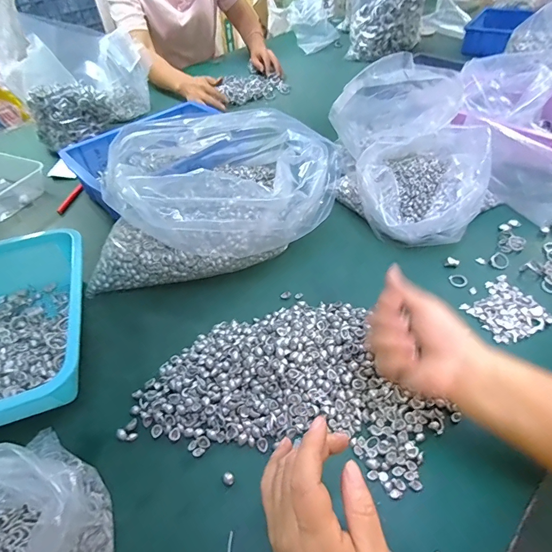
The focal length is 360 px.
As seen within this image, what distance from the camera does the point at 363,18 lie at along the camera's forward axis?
1.069 metres

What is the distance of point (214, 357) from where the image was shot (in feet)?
1.382

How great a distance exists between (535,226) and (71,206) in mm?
783

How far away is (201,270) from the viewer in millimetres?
489

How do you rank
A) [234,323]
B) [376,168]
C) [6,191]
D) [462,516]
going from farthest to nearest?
[6,191] → [376,168] → [234,323] → [462,516]

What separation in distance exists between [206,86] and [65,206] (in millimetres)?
447

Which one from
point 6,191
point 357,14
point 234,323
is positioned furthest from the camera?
point 357,14

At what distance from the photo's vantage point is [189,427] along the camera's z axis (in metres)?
0.378

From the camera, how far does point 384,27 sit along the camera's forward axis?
1.045m

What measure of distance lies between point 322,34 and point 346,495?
4.382ft

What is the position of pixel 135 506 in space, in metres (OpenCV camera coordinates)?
(-0.128, 0.211, 0.333)

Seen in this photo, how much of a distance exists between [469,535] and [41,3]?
2.823 metres

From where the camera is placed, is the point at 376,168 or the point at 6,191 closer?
the point at 376,168

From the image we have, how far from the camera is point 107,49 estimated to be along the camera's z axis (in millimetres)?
835

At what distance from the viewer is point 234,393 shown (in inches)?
15.54

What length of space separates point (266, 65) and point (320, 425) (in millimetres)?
1052

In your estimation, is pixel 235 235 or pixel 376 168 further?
pixel 376 168

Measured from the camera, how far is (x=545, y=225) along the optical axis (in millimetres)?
546

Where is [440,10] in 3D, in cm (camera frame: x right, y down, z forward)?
(55.8, -90.0, 123.3)

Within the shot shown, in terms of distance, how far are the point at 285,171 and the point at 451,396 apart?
30.7 cm

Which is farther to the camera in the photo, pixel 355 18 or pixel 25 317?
pixel 355 18

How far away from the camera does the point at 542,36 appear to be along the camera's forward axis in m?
0.707

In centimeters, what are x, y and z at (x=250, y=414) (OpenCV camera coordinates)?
(-2.7, 14.5, 38.2)
